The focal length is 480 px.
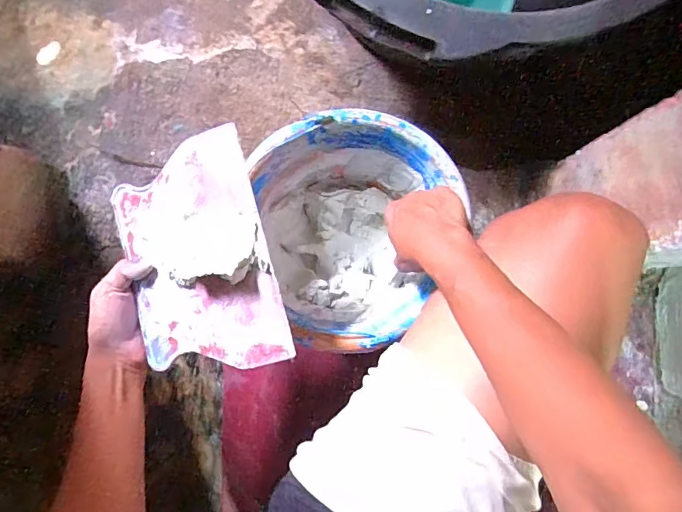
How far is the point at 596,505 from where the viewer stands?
24.2 cm

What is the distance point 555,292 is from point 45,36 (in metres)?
0.782

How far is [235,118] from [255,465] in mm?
483

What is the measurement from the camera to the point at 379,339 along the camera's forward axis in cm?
47.0

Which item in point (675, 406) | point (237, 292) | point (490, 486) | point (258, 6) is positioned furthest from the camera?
point (258, 6)

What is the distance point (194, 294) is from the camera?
1.421ft

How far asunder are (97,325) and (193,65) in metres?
0.436

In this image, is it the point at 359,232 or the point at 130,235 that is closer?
the point at 130,235

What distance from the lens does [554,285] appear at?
38.1cm

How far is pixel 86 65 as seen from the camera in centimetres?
70.3

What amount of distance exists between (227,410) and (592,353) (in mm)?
467

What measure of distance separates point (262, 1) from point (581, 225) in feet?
1.888

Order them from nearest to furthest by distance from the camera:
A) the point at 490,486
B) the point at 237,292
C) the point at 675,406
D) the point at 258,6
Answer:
the point at 490,486 → the point at 237,292 → the point at 675,406 → the point at 258,6

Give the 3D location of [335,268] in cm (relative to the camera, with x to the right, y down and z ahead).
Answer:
(-0.7, 1.6, 61.5)

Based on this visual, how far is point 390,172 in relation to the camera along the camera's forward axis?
593mm

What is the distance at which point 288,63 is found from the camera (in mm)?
696

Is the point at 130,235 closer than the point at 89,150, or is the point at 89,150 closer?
the point at 130,235

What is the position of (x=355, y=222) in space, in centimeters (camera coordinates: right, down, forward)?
(1.9, -4.5, 64.1)

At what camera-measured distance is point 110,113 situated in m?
0.691

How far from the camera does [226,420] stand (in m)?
0.647

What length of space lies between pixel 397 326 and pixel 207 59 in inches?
19.27

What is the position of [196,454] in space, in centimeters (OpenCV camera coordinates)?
(-19.4, 26.7, 64.1)

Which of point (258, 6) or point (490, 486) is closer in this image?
point (490, 486)
